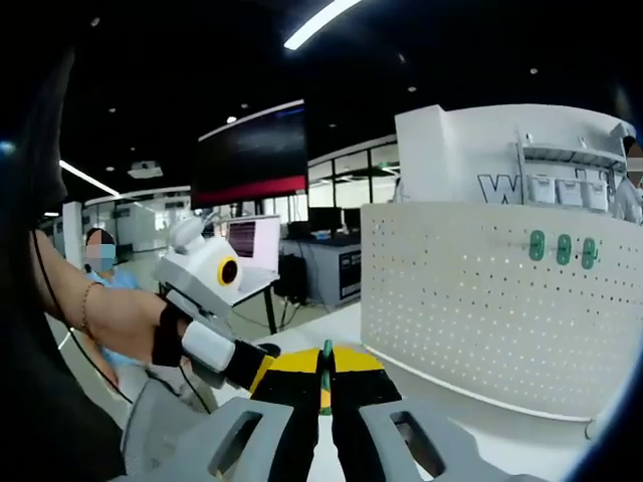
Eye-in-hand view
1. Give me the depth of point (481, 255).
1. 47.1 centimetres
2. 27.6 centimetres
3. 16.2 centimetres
2.
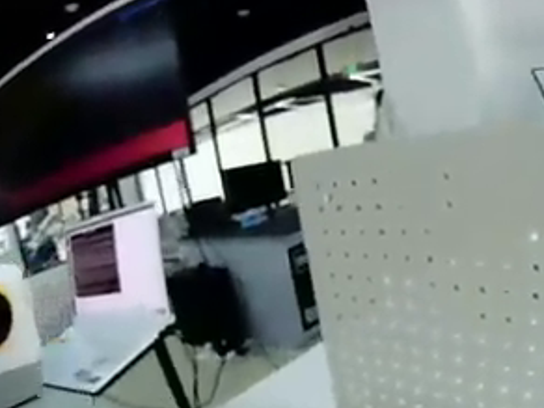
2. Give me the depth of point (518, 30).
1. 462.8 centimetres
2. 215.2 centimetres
2.
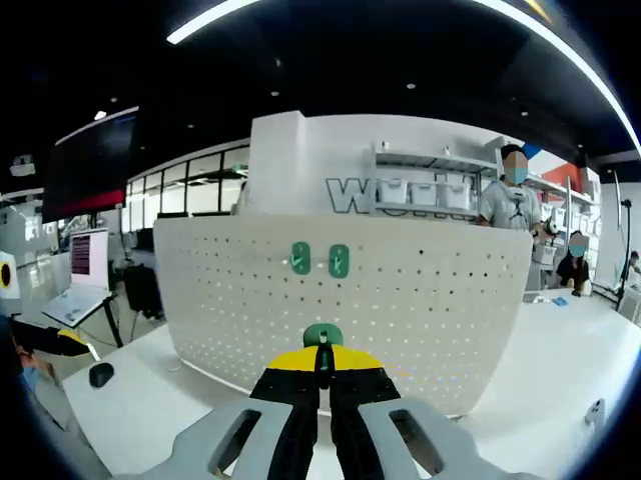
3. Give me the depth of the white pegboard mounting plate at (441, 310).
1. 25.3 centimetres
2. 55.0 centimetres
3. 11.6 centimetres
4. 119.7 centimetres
1.
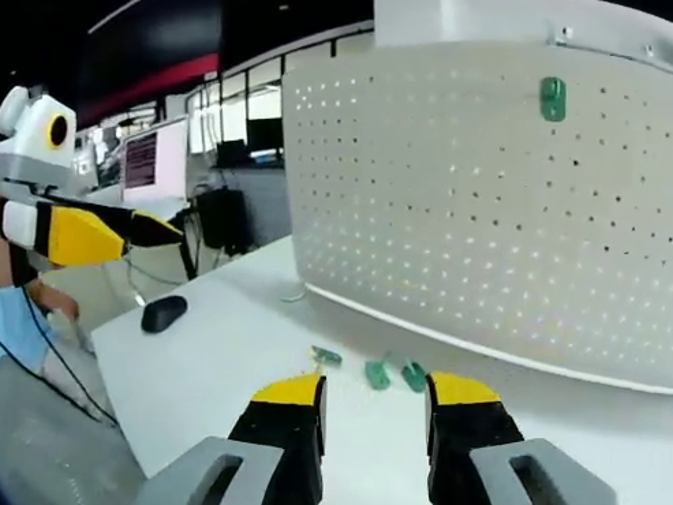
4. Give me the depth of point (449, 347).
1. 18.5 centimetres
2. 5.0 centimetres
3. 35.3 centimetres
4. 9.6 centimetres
3.
